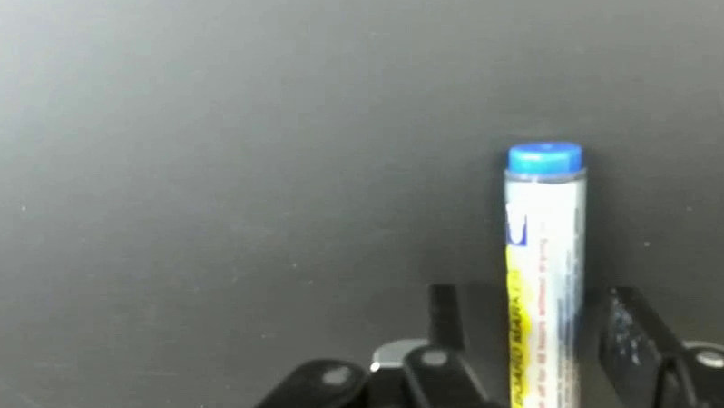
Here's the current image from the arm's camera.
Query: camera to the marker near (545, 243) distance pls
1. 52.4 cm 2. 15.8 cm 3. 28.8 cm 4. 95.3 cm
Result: 2
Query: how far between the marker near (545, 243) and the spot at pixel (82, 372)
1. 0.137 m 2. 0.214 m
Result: 1
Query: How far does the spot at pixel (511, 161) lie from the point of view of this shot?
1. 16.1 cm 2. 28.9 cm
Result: 1
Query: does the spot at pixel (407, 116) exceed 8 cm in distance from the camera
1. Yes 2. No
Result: 1
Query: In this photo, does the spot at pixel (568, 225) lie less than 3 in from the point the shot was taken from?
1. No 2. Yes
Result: 1
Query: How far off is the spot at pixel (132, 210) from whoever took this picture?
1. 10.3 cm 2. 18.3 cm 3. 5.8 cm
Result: 2
